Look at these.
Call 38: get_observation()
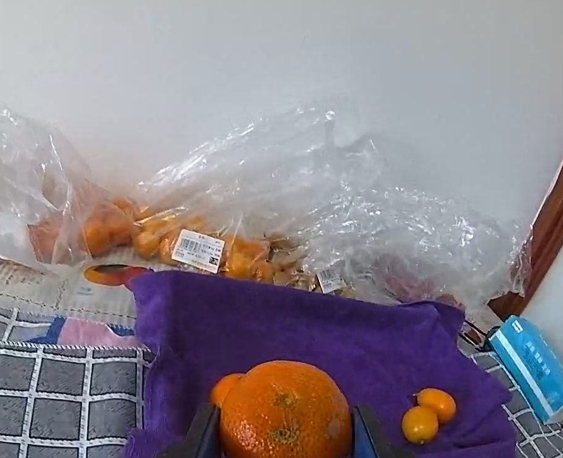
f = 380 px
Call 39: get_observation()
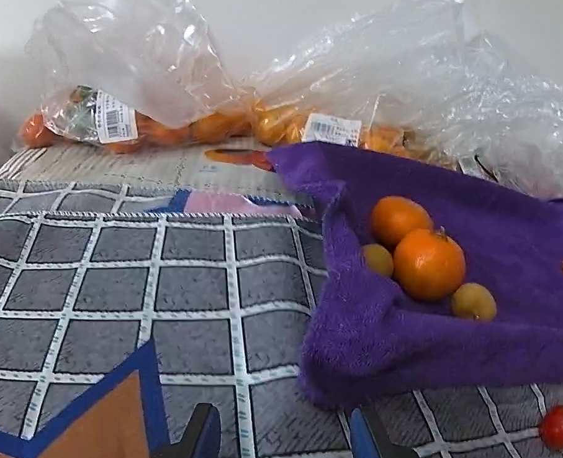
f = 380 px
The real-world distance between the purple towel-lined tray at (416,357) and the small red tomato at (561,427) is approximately 9.2cm.
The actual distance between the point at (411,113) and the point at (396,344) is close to 33.4cm.
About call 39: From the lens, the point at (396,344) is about 13.6cm away.
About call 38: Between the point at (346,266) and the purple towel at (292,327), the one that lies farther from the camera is the point at (346,266).
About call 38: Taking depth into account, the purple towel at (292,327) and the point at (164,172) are 23.2cm apart.
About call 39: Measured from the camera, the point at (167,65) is 24.1cm away.
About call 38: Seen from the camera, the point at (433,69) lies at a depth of 49.5cm.
